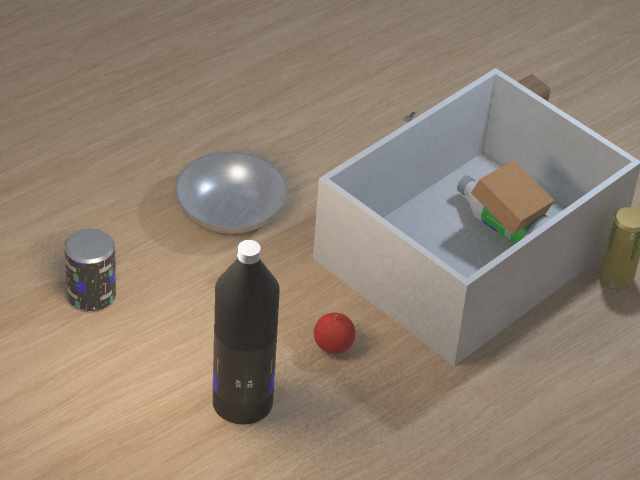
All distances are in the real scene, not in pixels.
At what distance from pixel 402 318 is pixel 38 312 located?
0.55m

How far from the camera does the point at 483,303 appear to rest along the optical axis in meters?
2.74

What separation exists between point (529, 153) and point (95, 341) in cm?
77.9

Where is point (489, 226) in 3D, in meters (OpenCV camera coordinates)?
(0.269, -0.021, 2.978)

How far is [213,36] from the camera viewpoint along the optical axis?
10.873 feet

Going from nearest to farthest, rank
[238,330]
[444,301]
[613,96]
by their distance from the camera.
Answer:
1. [238,330]
2. [444,301]
3. [613,96]

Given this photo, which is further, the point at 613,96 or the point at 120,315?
the point at 613,96

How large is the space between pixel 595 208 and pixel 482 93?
11.68 inches

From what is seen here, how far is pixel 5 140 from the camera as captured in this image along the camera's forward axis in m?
3.09

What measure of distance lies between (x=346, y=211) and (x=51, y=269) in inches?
18.38

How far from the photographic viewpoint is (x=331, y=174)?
9.250 ft

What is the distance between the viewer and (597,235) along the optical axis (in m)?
2.91

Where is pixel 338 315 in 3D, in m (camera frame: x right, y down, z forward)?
(0.027, 0.111, 2.769)

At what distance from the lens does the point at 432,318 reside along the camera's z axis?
2769 millimetres

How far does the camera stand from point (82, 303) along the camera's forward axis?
280.7 centimetres

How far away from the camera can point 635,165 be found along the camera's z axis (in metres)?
2.87

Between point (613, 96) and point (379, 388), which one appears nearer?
point (379, 388)

